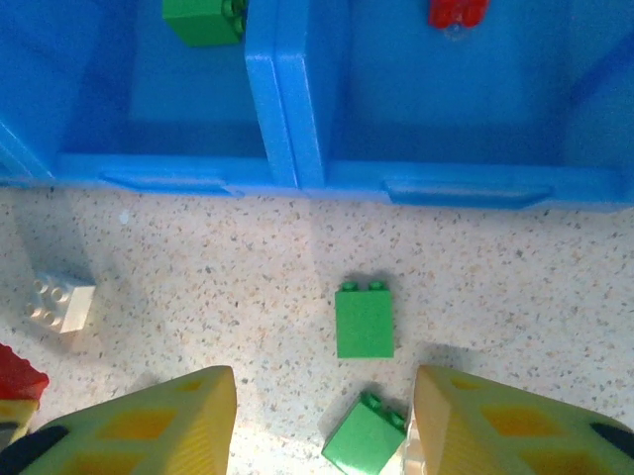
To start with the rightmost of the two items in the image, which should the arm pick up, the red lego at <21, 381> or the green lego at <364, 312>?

the green lego

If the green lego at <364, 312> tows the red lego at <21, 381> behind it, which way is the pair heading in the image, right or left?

right

